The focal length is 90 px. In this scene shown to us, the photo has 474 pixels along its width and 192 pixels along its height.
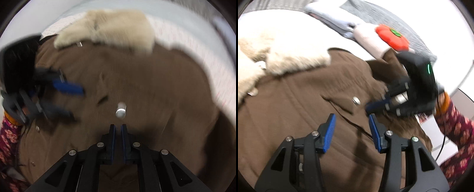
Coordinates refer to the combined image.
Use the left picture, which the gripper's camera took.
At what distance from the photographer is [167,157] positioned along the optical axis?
0.055m

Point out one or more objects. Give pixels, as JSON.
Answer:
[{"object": "snap button", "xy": [121, 113]}, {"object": "white bed sheet", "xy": [198, 48]}]

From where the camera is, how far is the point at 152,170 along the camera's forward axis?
0.151ft

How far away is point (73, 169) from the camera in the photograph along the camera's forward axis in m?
0.047

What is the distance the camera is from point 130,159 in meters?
0.065

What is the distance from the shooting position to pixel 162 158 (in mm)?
55

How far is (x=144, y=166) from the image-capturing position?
50 millimetres

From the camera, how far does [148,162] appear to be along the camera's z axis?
53 mm
